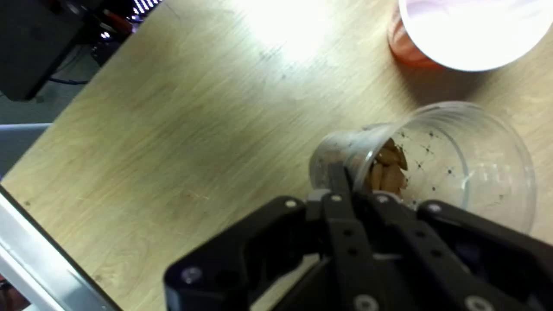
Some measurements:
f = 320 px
Prompt: What is the true 3D distance from the surface at <16, 75> to the surface at <167, 148>? No need to be exact. Write numbers in words.
Response: twelve inches

Prompt: What's the camera depth reading for the surface at <388, 198>? No need to be exact. Write numbers in words.
Response: five inches

Prompt: What's the camera depth reading for the surface at <502, 67>? No need to be exact. Write numbers in words.
Response: twelve inches

Prompt: 10 inches: is the surface at <16, 75> farther than that from the camera?
Response: yes

Prompt: How far do you reckon the surface at <278, 212> is from the surface at <34, 259>? No need to be exact. Write numbers in words.
Response: sixteen inches

Prompt: What's the distance to the surface at <360, 122> from the camera position? No need to be exact. Write numbers in words.
Response: thirteen inches

Prompt: Tell me the distance from the camera to the surface at <34, 259>. No need to be exact. Write numbers in words.
Response: fifteen inches

